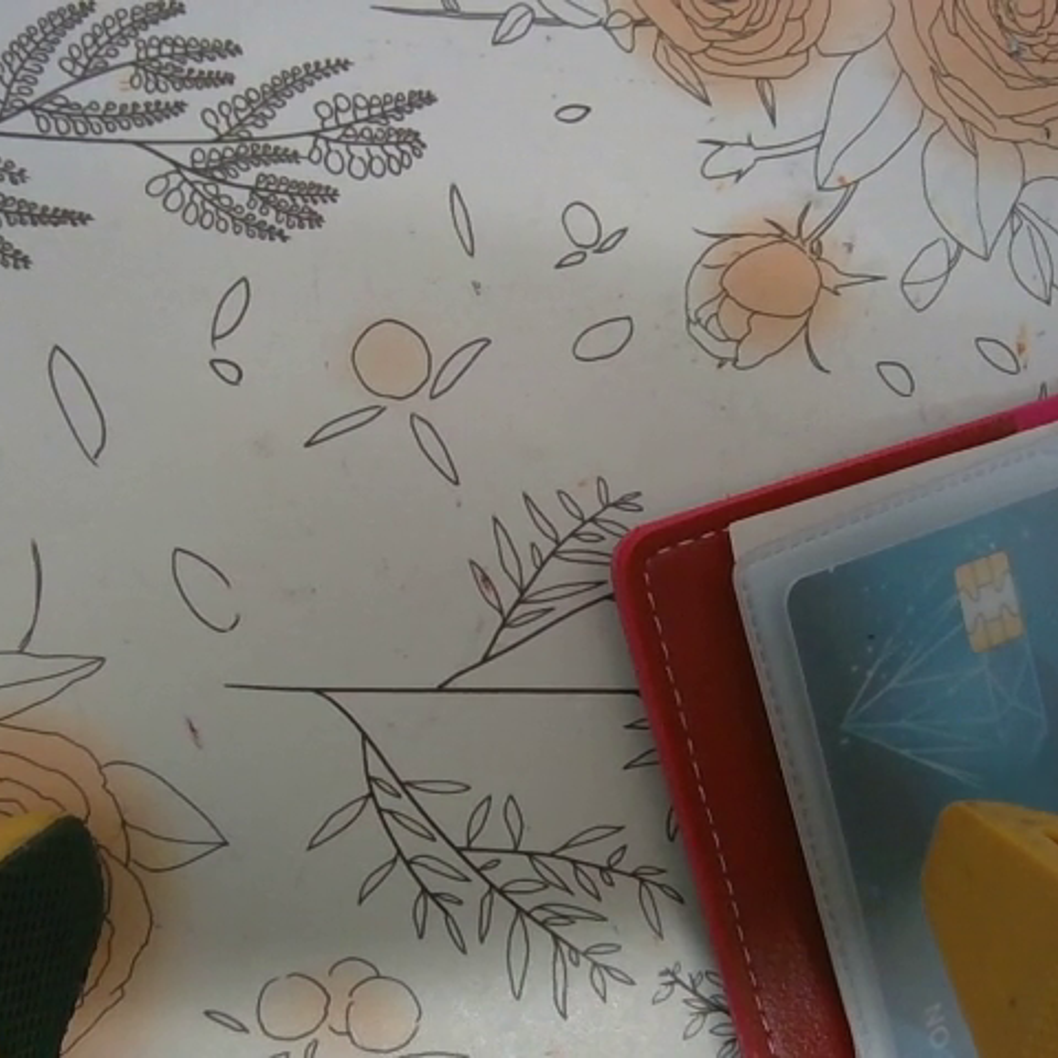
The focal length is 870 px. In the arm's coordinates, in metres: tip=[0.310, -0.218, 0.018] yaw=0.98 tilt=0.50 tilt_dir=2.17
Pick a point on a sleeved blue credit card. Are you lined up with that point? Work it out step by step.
Sleeved blue credit card: at (984, 664)
Where the gripper would land: (488, 821)
Gap right in the picture ≈ 0.062 m
Gap up in the picture ≈ 0.017 m
Picture right, in the arm's axes = (cos(yaw), sin(yaw)) = (cos(0.98), sin(0.98)) = (0.557, 0.830)
Picture up, in the arm's axes = (-sin(yaw), cos(yaw)) = (-0.830, 0.557)
Move = gap right · picture right + gap up · picture up = 0.062 · (0.557, 0.830) + 0.017 · (-0.830, 0.557) = (0.020, 0.061) m
Target = tip + move = (0.310, -0.218) + (0.020, 0.061) = (0.330, -0.157) m
Length of the move = √(0.020² + 0.061²) = 0.064 m
Lined up (within 0.02 m)? 0.064 ≥ 0.02, so no
